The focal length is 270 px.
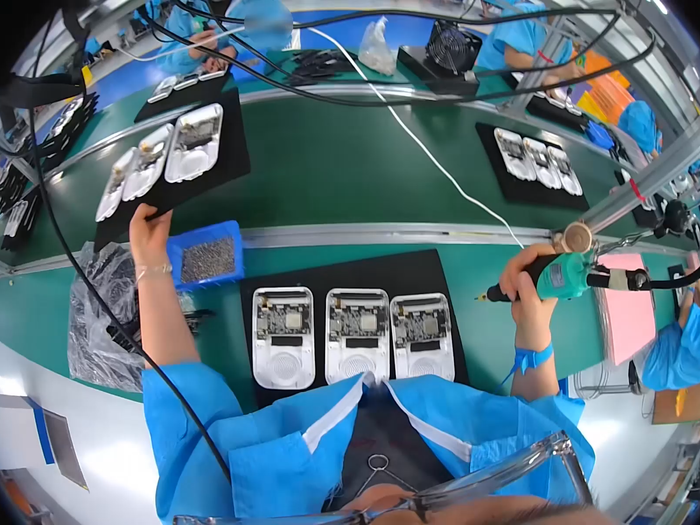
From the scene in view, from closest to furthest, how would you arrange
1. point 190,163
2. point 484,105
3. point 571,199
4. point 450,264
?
point 190,163 → point 450,264 → point 571,199 → point 484,105

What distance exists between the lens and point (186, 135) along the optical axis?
365 mm

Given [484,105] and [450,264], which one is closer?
[450,264]

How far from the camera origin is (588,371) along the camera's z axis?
3.329 ft

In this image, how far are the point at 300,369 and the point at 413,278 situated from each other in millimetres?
230

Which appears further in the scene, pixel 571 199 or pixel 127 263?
pixel 571 199

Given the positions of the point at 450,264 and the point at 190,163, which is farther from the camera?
the point at 450,264

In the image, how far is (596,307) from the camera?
44.0cm

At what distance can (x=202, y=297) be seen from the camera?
422mm

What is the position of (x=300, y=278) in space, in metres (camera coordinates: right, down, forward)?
(-0.078, 0.024, 0.421)

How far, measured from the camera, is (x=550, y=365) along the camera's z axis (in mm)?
279

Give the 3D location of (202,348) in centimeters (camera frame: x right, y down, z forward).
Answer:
(-25.2, 14.3, 39.1)

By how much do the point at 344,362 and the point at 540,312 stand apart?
0.280m

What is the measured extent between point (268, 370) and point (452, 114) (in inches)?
28.78

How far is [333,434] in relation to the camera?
7.92 inches

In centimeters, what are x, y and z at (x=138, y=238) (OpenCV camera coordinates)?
(-31.5, -4.1, 30.8)

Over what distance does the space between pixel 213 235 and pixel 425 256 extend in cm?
38.1

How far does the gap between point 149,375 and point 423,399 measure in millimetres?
342

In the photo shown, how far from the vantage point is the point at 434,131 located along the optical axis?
23.97 inches

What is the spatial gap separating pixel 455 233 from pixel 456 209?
9.06 inches

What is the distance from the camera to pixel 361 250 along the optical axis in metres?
0.455

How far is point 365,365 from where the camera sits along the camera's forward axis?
0.383 metres

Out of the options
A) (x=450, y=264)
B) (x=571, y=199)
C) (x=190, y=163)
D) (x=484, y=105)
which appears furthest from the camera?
(x=484, y=105)
